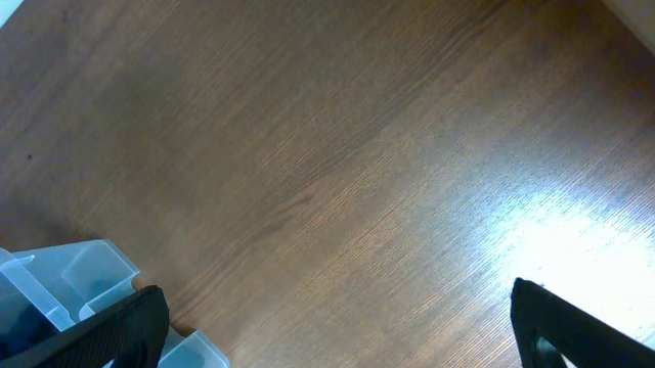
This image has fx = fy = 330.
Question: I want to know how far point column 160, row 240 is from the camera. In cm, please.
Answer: The camera is 41.3 centimetres from point column 160, row 240.

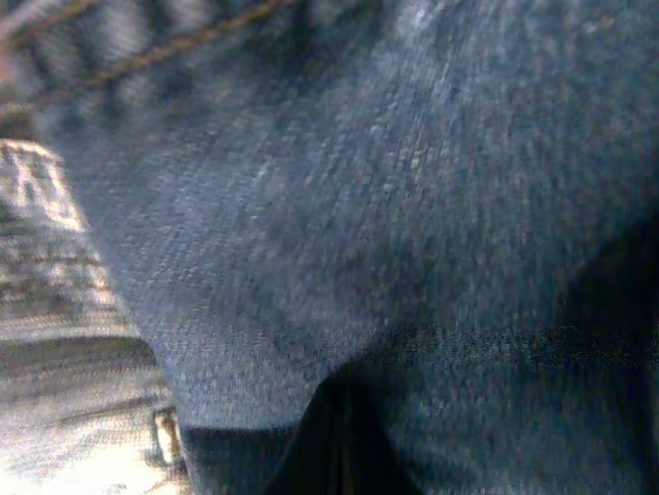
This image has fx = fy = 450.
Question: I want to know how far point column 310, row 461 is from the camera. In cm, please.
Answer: The camera is 6.3 centimetres from point column 310, row 461.

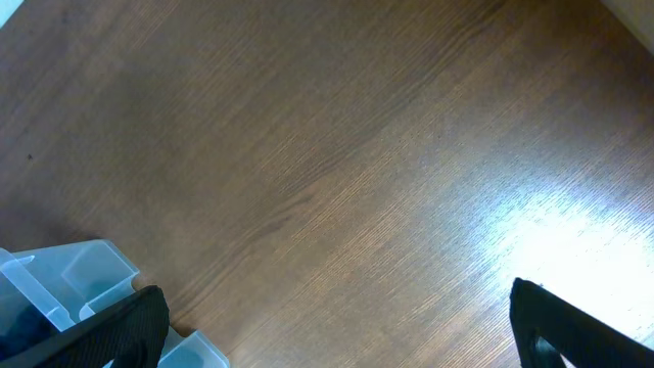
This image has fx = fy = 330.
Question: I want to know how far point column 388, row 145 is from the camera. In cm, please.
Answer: The camera is 38.4 centimetres from point column 388, row 145.

